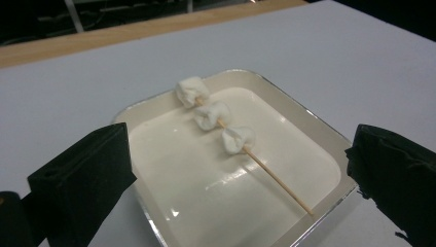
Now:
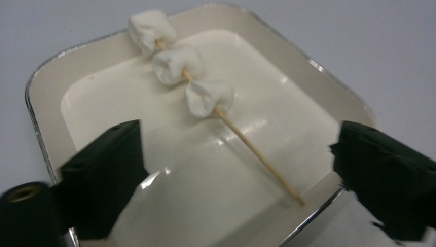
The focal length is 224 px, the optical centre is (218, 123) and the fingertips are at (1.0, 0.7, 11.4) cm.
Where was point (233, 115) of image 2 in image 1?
[255, 152]
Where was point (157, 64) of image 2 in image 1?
[198, 114]
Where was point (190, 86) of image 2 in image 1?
[225, 131]
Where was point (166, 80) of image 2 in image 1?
[205, 126]
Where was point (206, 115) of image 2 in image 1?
[237, 151]
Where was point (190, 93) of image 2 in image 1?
[226, 135]
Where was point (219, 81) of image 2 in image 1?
[244, 127]
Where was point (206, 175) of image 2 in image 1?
[238, 195]
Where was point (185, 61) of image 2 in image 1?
[219, 112]
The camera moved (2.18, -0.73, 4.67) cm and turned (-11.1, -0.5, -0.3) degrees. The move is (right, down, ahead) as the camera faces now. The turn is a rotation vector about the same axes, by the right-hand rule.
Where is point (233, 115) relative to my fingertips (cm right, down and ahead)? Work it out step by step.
Same point in image 1: (255, 152)
Lens distortion: small
Without the rotation = (255, 152) rotated by (11.1, 0.5, 0.3) degrees = (257, 109)
Parallax in x = 257 - 233 = 24 px
Pixels from centre = 257 - 218 = 39 px
Depth = (focal length * move right - pixels from centre * move ahead) / parallax = (224 * 2.18 - 39 * 4.67) / 24 = (488.32 - 182.13) / 24 = 306.19 / 24 = 12.8 cm
Right of the camera = (x - centre x) * depth / focal length = (233 - 218) * 12.8 / 224 = 0.9 cm
Down from the camera = (y - centre y) * depth / focal length = (115 - 123) * 12.8 / 224 = -0.5 cm
From the fingertips = (right, down, depth) - fingertips = (0.9, -0.5, 12.8) - (1.0, 0.7, 11.4) = (-0.1, -1.2, 1.4) cm
Would the fingertips close on that exact spot? no
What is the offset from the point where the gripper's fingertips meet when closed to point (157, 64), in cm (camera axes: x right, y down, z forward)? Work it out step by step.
Same point in image 1: (198, 114)
Lens distortion: small
Without the rotation = (198, 114) rotated by (11.1, 0.5, 0.3) degrees = (200, 70)
Parallax in x = 200 - 157 = 43 px
Pixels from centre = 200 - 218 = -18 px
Depth = (focal length * move right - pixels from centre * move ahead) / parallax = (224 * 2.18 - (-18) * 4.67) / 43 = (488.32 - (-84.06)) / 43 = 572.38 / 43 = 13.3 cm
Right of the camera = (x - centre x) * depth / focal length = (157 - 218) * 13.3 / 224 = -3.6 cm
Down from the camera = (y - centre y) * depth / focal length = (64 - 123) * 13.3 / 224 = -3.5 cm
From the fingertips = (right, down, depth) - fingertips = (-3.6, -3.5, 13.3) - (1.0, 0.7, 11.4) = (-4.6, -4.2, 1.9) cm
Would the fingertips close on that exact spot? no
